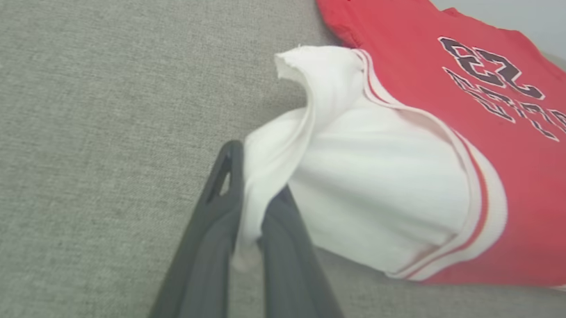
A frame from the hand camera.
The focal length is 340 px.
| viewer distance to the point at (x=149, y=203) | 15 cm |
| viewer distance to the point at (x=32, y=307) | 12 cm |
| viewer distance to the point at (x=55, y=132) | 15 cm |
